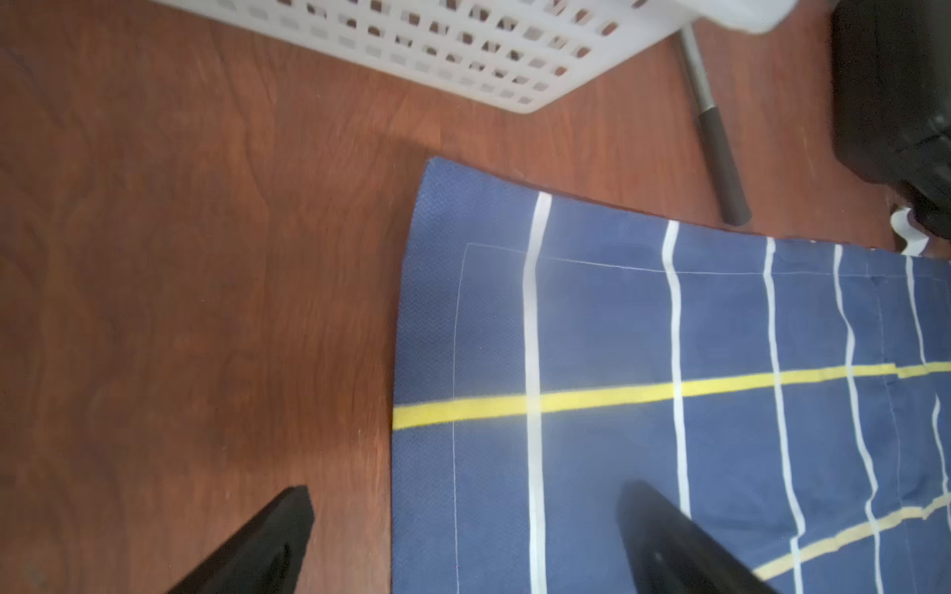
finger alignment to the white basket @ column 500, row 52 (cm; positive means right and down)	[+1, -11]
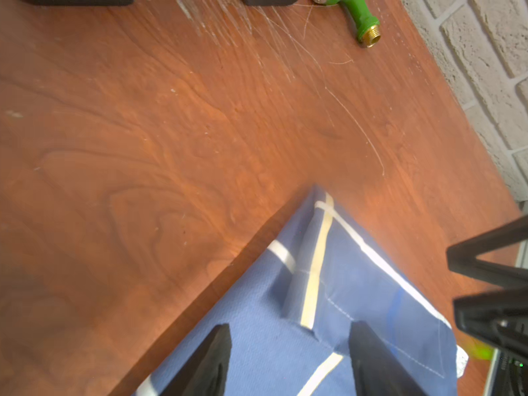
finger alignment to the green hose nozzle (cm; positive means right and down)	[+9, -14]
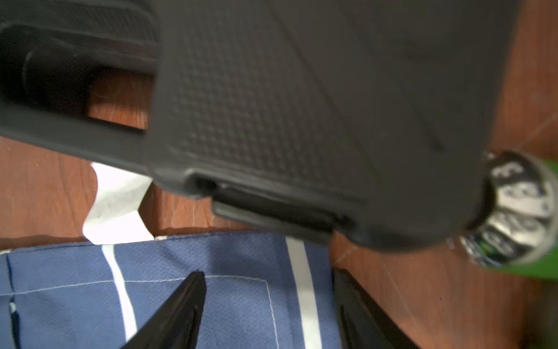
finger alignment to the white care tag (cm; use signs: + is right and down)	[-9, -1]
